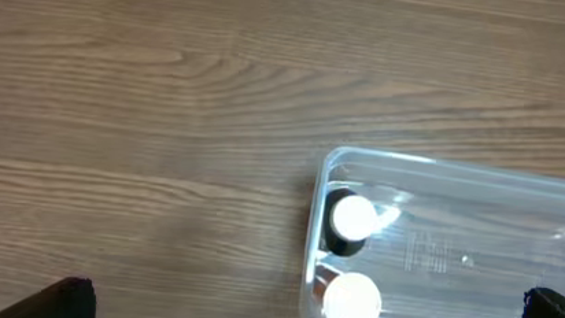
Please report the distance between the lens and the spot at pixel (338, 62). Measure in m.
The depth is 0.440 m.
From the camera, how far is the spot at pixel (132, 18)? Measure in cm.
It's 43.7 cm away.
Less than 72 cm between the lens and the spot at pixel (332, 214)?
Yep.
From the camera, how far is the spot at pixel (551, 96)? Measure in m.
The depth is 0.446 m.
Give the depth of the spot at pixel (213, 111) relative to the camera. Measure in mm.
The spot at pixel (213, 111) sits about 423 mm away.
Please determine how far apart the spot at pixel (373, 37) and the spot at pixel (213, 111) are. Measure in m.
About 0.179 m apart.
